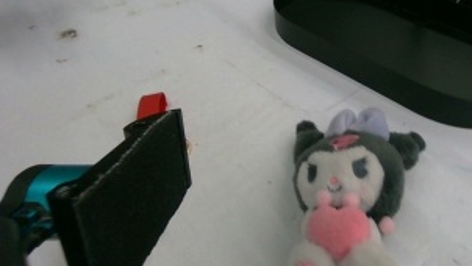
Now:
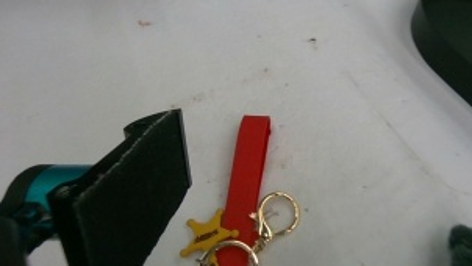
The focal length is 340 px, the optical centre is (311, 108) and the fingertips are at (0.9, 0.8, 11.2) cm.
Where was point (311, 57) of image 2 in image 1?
[198, 56]
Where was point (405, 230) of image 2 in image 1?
[271, 140]
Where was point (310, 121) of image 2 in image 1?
[198, 93]
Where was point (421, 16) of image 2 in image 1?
[277, 15]
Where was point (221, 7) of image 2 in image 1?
[125, 39]
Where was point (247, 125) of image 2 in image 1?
[145, 102]
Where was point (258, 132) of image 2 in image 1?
[154, 103]
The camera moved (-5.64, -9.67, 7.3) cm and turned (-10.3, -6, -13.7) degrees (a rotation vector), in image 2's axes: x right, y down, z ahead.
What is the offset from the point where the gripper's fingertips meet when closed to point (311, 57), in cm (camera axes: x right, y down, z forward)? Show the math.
Match in image 1: (198, 56)
Lens distortion: small
Corrected for the turn = (198, 56) rotated by (10.3, 6, 13.7) degrees = (255, -28)
Disparity in y = -28 - 57 = -85 px
Pixels from centre = -28 - 108 = -136 px
Depth = (focal length × move down - pixels from centre × move ahead) / disparity = (340 × (-9.67) - (-136) × 7.3) / (-85) = (-3287.8 - (-992.8)) / (-85) = -2295 / (-85) = 27.0 cm
Right of the camera = (x - centre x) × depth / focal length = (311 - 311) × 27.0 / 340 = 0.0 cm
Down from the camera = (y - centre y) × depth / focal length = (57 - 108) × 27.0 / 340 = -4.0 cm
Offset = (right, down, depth) - fingertips = (0.0, -4.0, 27.0) - (0.9, 0.8, 11.2) = (-0.9, -4.8, 15.8) cm
Between the fingers? no
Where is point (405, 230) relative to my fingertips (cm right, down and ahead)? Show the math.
Match in image 1: (271, 140)
Lens distortion: small
Corrected for the turn = (271, 140) rotated by (10.3, 6, 13.7) degrees = (307, 73)
Disparity in y = 73 - 230 = -157 px
Pixels from centre = 73 - 108 = -35 px
Depth = (focal length × move down - pixels from centre × move ahead) / disparity = (340 × (-9.67) - (-35) × 7.3) / (-157) = (-3287.8 - (-255.5)) / (-157) = -3032.3 / (-157) = 19.3 cm
Right of the camera = (x - centre x) × depth / focal length = (405 - 311) × 19.3 / 340 = 5.3 cm
Down from the camera = (y - centre y) × depth / focal length = (230 - 108) × 19.3 / 340 = 6.9 cm
Offset = (right, down, depth) - fingertips = (5.3, 6.9, 19.3) - (0.9, 0.8, 11.2) = (4.4, 6.1, 8.1) cm
Between the fingers? no
